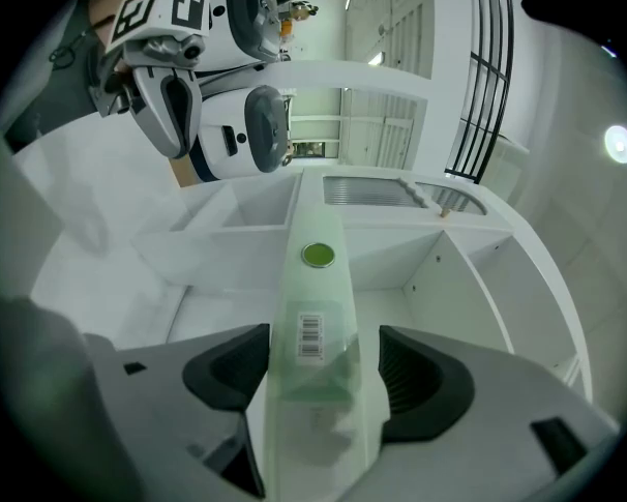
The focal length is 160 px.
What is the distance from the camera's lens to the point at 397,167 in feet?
6.192

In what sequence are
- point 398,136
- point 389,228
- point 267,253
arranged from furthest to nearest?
point 398,136 → point 267,253 → point 389,228

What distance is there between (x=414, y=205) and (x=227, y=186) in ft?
1.801

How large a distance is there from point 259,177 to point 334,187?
268 mm

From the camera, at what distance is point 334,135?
177.35 inches

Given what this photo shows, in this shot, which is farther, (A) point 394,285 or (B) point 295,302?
(A) point 394,285

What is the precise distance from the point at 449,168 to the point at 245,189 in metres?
2.468

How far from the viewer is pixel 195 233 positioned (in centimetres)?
29.2

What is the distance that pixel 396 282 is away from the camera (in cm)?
41.0

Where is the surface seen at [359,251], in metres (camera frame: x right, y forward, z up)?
(0.096, 0.317, 0.000)

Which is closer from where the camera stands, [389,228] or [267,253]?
[389,228]

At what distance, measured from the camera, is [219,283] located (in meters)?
0.424

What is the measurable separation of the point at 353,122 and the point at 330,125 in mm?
1551

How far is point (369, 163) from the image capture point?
113.56 inches

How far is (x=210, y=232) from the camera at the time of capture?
289mm

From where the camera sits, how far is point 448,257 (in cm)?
25.6

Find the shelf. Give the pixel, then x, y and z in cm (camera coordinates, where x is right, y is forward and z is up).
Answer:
[453,282], at (27.2, 23.8, -6.3)

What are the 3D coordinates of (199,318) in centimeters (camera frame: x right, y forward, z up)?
(-34.8, 39.9, -20.5)
